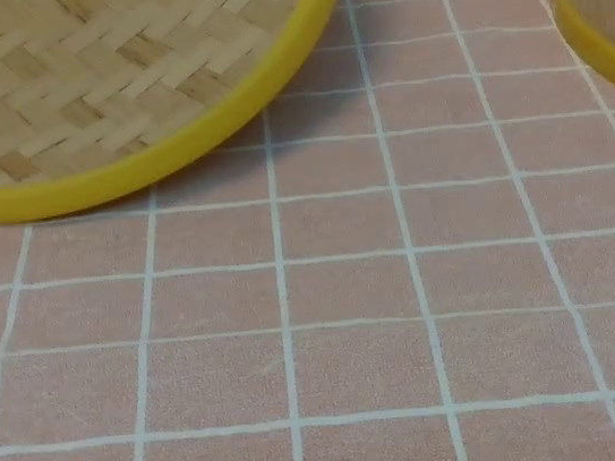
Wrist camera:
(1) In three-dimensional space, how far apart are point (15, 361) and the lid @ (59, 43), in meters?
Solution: 0.143 m
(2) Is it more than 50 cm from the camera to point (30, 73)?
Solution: no
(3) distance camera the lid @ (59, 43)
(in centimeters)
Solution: 40.8 cm
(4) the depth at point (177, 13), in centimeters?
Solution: 41.1 cm
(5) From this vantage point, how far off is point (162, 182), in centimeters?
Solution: 40.1 cm
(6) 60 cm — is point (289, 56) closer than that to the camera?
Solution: yes
